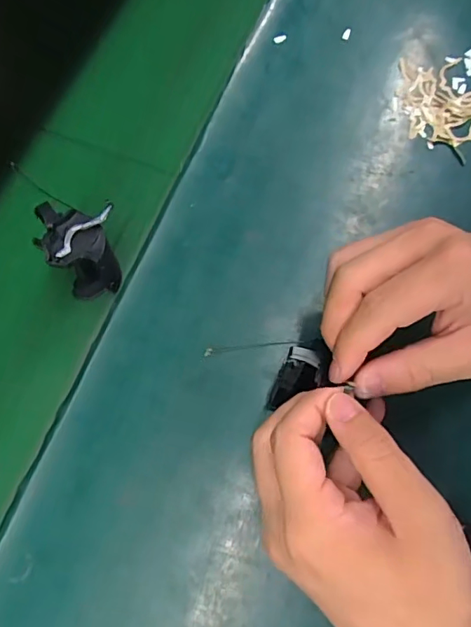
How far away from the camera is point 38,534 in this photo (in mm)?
328

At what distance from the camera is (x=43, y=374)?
0.360 meters

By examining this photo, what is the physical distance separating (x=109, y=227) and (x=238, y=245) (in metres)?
0.102

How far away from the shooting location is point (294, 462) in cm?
23.2

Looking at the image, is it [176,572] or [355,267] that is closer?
[355,267]

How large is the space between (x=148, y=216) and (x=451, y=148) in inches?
9.72

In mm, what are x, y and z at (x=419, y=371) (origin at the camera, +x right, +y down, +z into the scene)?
(93, 27, 255)

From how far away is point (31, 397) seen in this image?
1.161 feet

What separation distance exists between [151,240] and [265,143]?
0.123 metres

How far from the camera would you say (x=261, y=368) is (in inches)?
14.07

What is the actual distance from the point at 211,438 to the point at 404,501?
0.508 ft

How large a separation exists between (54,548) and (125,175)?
10.63 inches

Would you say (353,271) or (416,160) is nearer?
(353,271)

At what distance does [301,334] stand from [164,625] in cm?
19.7

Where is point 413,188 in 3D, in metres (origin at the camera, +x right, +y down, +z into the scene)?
(0.139, -0.101, 0.383)

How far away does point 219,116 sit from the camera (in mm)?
403

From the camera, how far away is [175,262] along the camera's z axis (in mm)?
375

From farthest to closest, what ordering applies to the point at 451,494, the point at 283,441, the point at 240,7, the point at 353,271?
the point at 240,7 > the point at 451,494 > the point at 353,271 > the point at 283,441

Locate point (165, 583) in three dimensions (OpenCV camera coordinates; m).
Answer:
(-0.042, 0.162, 0.321)

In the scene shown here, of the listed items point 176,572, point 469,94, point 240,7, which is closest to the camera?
point 176,572

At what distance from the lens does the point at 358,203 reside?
1.267ft

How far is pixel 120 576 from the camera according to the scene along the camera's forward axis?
0.322 m
